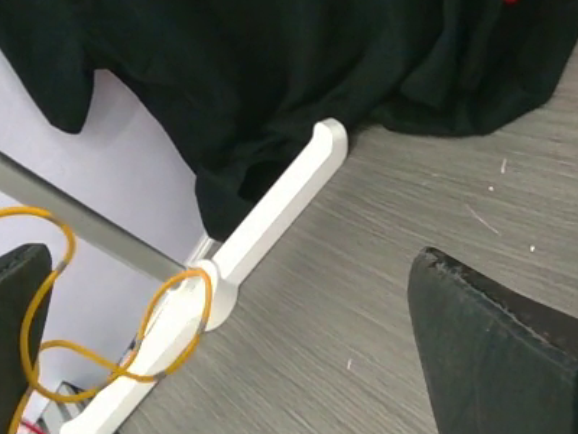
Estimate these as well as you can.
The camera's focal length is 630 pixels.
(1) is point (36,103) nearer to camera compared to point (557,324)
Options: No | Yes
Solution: No
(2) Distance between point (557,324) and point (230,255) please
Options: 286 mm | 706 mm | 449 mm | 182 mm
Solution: 449 mm
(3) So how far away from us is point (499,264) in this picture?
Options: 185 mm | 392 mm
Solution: 392 mm
